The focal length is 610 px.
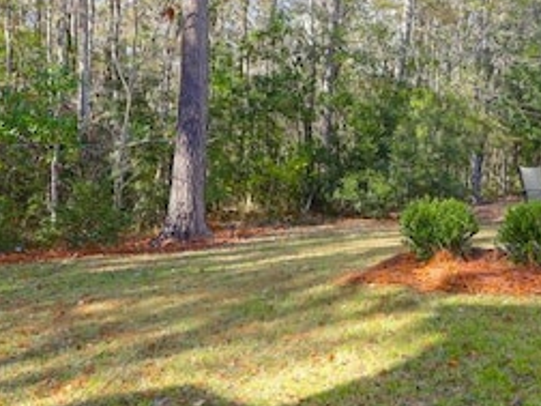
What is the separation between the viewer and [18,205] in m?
9.10

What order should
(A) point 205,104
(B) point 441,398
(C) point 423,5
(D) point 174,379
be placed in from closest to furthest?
(B) point 441,398, (D) point 174,379, (A) point 205,104, (C) point 423,5

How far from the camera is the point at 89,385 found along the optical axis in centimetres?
359

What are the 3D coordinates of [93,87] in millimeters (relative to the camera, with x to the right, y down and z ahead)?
(-3028, -2080, 11283)

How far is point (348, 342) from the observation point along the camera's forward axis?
3.86 meters

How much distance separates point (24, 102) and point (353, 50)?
680cm

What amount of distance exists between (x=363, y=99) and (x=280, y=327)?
912cm

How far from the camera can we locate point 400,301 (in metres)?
4.52

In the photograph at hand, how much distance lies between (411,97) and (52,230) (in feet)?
24.2

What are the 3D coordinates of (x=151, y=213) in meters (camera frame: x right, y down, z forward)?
(-1.85, 0.14, 10.43)

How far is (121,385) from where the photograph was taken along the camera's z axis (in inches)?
140

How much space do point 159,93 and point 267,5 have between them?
3454 mm

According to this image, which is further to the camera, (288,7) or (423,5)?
(423,5)

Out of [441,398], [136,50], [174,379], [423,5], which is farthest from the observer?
[423,5]

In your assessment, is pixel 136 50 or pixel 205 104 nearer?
pixel 205 104

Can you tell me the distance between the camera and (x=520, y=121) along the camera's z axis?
718 inches

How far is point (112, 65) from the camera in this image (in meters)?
11.3

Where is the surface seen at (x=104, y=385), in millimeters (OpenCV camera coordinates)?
(-863, 970, 3574)

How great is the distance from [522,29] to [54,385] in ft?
57.6

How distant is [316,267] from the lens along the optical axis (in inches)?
241

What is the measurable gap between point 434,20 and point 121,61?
29.6ft

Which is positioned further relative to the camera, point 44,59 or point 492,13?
point 492,13

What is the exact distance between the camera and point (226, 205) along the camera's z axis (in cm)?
1204
